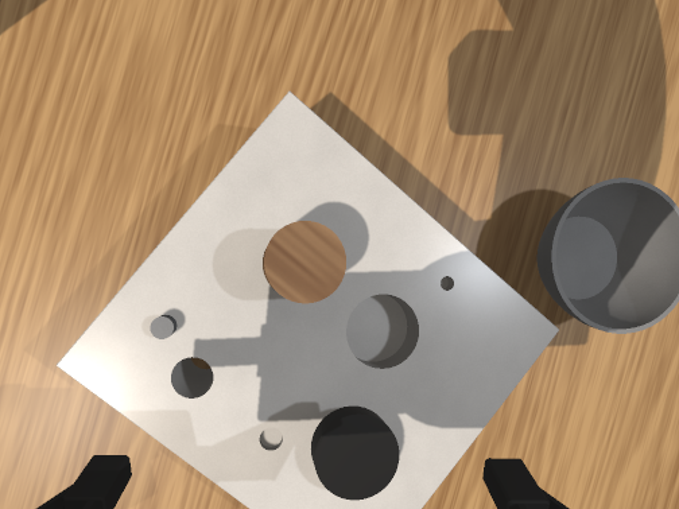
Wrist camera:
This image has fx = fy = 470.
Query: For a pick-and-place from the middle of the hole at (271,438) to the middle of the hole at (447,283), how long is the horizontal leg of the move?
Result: 10.5 centimeters
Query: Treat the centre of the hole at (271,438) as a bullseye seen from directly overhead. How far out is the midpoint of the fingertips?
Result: 1.9 centimeters
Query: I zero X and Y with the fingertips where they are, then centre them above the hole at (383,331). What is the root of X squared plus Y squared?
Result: 5.1 centimeters
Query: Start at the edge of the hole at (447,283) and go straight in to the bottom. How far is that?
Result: 0.7 centimeters
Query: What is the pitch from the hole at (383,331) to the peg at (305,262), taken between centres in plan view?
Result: 4.9 centimeters
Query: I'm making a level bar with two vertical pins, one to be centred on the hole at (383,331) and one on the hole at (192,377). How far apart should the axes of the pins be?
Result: 8.6 centimeters
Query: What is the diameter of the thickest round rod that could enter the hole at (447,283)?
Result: 0.7 centimeters
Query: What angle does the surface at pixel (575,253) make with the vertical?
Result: 90°
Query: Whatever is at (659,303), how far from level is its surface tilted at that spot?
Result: 78°
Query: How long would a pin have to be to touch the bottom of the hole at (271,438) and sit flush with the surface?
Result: 0.4 centimeters
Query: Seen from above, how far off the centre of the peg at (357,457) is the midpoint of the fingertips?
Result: 3.6 centimeters
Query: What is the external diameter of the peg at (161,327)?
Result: 0.9 centimeters
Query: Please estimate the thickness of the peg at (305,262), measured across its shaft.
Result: 3.0 centimeters
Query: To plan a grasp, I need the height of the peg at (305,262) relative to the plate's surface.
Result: 3.5 centimeters
